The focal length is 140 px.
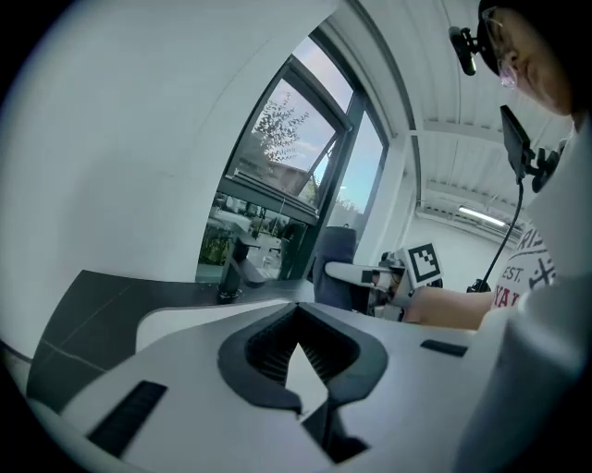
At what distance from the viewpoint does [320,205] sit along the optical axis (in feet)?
3.410

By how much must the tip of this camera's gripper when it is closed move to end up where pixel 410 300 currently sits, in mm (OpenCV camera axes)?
(163, 45, 53)

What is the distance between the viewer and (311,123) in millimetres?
811

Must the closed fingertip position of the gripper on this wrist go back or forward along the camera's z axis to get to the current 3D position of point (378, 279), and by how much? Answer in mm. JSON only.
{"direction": "forward", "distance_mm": 80}

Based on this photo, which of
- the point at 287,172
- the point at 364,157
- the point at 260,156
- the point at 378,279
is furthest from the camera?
the point at 364,157

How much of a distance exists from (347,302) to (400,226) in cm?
266.1

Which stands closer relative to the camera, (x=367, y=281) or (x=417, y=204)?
(x=367, y=281)

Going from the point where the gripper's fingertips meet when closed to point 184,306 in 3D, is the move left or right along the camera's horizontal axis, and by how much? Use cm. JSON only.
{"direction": "left", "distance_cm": 26.1}

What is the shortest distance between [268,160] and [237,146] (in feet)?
0.707

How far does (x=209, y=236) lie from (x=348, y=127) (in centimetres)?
131.9

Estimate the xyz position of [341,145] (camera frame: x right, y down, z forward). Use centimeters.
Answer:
(37.4, -74.2, 100.0)

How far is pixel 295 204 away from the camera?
878 mm

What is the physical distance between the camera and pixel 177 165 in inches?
9.92

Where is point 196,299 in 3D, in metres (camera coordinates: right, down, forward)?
(-0.245, 0.159, 0.283)

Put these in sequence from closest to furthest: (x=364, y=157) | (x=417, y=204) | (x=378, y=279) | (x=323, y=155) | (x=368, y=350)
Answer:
1. (x=368, y=350)
2. (x=378, y=279)
3. (x=323, y=155)
4. (x=364, y=157)
5. (x=417, y=204)

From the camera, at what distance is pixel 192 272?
350 mm

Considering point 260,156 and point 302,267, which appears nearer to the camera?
point 260,156

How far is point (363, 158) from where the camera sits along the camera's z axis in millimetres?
1414

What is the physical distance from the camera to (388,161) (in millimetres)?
1531

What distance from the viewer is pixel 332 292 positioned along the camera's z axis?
0.222 meters

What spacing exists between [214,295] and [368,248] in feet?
5.454

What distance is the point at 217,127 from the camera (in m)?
0.277

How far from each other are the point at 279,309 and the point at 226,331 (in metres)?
0.041

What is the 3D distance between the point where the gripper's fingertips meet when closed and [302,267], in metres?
1.009

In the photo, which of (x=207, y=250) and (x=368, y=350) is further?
(x=207, y=250)

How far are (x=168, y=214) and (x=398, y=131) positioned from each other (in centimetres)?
246.8

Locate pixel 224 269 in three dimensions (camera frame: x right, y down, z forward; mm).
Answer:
(-195, 92, 350)
